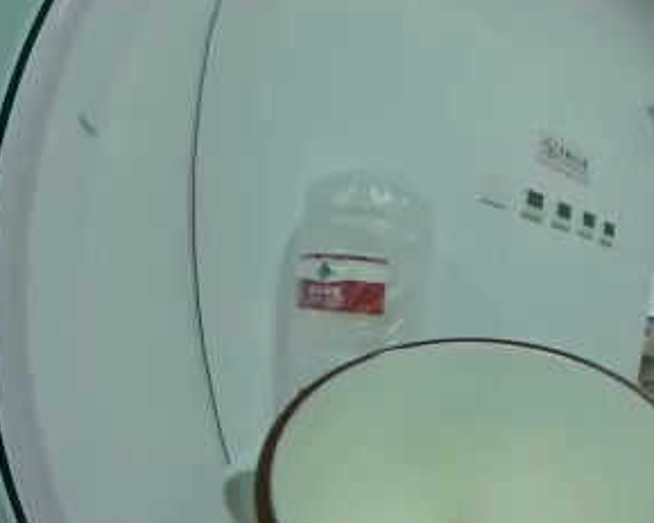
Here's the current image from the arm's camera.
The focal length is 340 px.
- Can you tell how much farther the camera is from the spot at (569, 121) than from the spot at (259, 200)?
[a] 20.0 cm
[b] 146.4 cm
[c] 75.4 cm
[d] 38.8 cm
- a
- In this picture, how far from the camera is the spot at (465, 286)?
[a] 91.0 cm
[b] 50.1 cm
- a
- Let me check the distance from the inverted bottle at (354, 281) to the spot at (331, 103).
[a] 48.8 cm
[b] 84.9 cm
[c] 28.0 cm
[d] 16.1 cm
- a
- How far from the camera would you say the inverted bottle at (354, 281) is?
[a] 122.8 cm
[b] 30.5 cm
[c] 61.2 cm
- c
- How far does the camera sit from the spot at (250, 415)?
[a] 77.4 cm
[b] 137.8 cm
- a
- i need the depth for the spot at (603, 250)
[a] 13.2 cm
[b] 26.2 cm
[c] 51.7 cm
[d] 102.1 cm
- d
